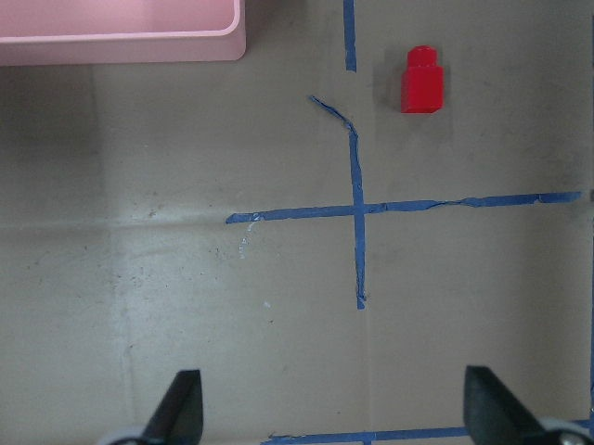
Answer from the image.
How much should the hand move in the plane perpendicular to the gripper's axis to point right at the red block? A rough figure will do.
Answer: 97 mm right and 148 mm up, roughly.
Along the gripper's pointing direction, how far is the fingertip plane from the red block? A rough figure will do.
Answer: 244 mm or so.
